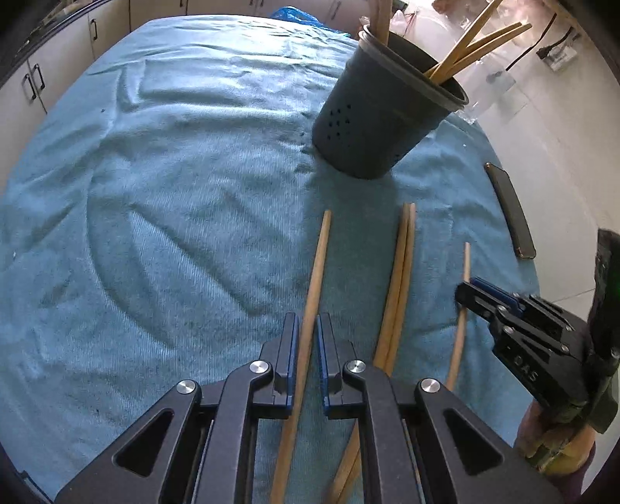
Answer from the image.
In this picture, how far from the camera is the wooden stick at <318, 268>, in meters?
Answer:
About 0.141 m
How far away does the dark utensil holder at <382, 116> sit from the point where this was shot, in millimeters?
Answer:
About 118 mm
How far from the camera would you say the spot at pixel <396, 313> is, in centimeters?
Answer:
About 14.6 cm
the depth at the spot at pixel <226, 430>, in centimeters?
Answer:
About 5.0 cm
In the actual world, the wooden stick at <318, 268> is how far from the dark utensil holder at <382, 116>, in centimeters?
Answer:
About 10.0 cm
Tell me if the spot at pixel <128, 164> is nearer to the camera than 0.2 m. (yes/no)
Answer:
Yes
